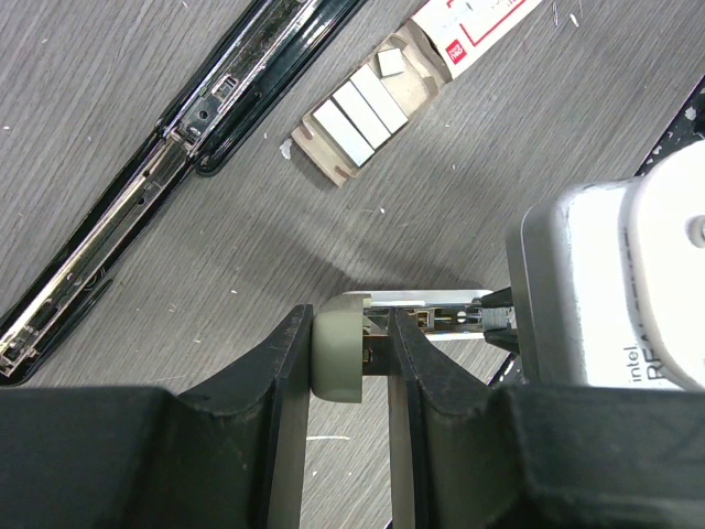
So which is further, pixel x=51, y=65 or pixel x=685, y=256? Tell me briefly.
I'd go with pixel x=51, y=65.
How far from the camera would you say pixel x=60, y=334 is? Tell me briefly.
20.5 cm or so.
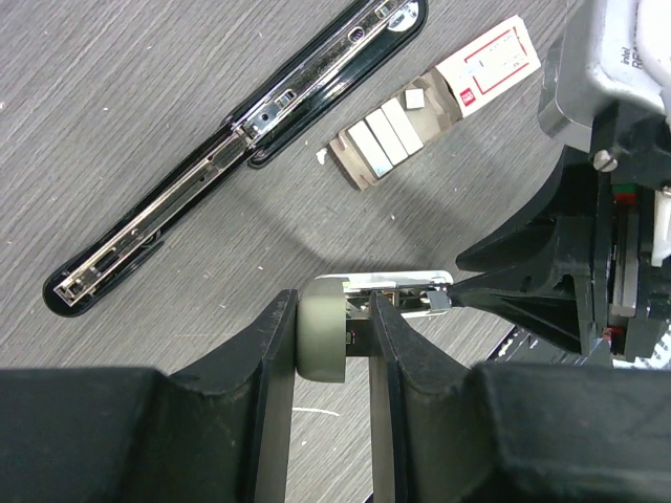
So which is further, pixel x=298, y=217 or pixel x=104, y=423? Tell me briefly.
I'd go with pixel x=298, y=217.
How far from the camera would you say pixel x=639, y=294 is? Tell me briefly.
13.9 cm or so.
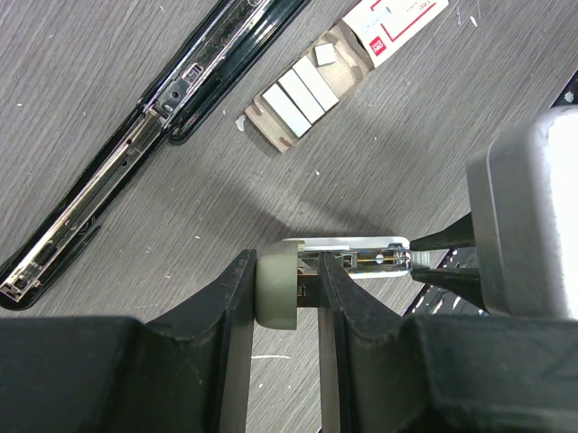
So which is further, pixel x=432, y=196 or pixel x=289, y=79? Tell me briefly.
I'd go with pixel x=432, y=196.
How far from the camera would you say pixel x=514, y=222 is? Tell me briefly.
6.6 cm or so.
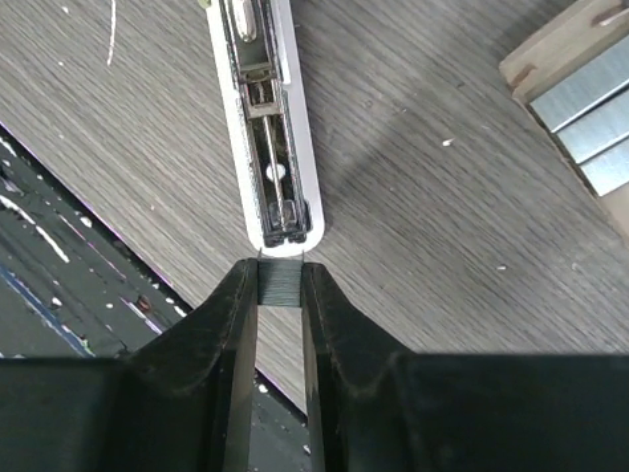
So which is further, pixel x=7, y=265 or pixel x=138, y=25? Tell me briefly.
I'd go with pixel x=7, y=265.
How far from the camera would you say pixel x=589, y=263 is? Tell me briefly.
18.3 cm or so.
